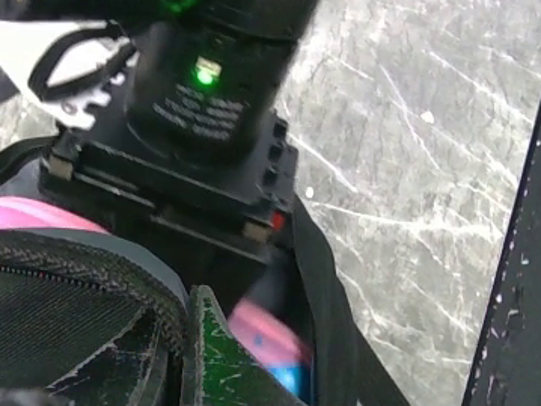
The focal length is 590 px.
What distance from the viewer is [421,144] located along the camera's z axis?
0.441 meters

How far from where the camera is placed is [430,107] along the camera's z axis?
1.486ft

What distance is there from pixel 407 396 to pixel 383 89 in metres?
0.223

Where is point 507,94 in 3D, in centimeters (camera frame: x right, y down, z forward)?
(17.5, -8.0, 45.9)

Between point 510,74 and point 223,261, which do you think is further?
point 510,74

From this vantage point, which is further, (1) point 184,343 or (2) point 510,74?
(2) point 510,74

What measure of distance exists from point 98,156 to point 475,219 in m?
0.285

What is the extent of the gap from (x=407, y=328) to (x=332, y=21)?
24.7 cm

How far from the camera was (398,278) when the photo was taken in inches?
15.76

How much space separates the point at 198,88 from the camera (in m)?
0.210

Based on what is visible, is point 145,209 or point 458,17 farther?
point 458,17

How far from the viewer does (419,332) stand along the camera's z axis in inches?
15.21

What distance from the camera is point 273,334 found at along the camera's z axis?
27.5 centimetres

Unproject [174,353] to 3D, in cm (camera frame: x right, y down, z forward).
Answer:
(-1.6, 2.5, 9.5)

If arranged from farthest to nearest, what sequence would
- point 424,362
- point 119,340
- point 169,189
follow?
point 424,362, point 169,189, point 119,340

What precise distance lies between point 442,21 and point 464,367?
0.879ft

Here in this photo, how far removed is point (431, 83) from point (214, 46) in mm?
298

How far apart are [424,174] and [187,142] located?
0.250 m

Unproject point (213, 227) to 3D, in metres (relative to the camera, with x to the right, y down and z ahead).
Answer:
(-0.024, 0.010, 0.242)

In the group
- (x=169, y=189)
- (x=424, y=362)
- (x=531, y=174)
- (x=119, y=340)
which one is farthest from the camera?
(x=531, y=174)

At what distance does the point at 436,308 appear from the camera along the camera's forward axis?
0.393 meters

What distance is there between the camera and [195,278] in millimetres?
257

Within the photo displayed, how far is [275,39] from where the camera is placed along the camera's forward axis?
0.203 m
